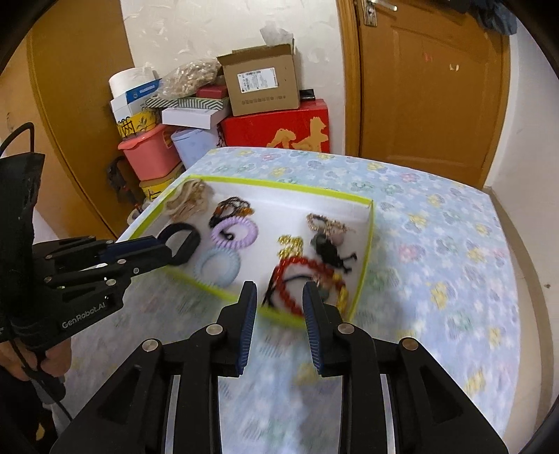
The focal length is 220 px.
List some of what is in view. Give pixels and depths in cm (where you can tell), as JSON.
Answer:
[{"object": "glossy red bead bracelet", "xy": [297, 279]}, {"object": "gold filigree clip", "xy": [327, 224], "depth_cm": 23.9}]

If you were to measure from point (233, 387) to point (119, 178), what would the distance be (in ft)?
2.939

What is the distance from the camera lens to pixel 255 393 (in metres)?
0.138

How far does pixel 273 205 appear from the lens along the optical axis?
280 millimetres

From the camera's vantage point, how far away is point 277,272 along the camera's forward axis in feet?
0.681

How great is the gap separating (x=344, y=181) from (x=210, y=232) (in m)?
0.202

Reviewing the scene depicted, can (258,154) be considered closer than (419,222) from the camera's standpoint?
No

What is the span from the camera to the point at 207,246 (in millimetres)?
249

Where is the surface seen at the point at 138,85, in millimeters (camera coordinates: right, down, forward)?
(-568, -607, 578)

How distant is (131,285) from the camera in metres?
0.225

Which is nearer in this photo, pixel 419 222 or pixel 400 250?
pixel 400 250

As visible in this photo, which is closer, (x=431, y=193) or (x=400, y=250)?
(x=400, y=250)

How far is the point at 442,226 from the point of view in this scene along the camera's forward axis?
0.715 feet

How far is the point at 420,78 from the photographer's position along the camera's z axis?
540 mm

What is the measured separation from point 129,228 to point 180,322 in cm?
22.1

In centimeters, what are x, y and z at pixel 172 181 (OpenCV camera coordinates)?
(-42.8, -21.3, 77.8)

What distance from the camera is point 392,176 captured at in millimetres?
297

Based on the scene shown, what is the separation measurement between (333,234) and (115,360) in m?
0.289
